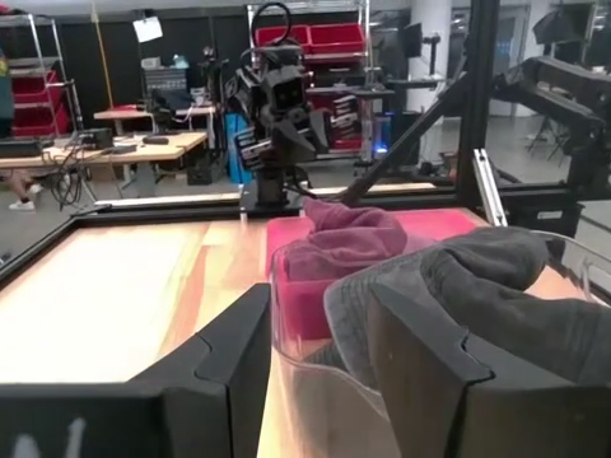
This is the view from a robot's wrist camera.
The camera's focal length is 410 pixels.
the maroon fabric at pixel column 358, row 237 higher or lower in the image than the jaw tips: Higher
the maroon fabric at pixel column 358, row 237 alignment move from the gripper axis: 6 cm to the right / 9 cm down
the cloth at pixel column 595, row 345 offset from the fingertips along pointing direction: 10 cm
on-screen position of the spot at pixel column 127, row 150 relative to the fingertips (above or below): Above
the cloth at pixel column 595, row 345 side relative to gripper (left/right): Right
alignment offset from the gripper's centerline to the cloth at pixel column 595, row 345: 17 cm to the right / 8 cm down
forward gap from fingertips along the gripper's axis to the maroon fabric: 29 cm
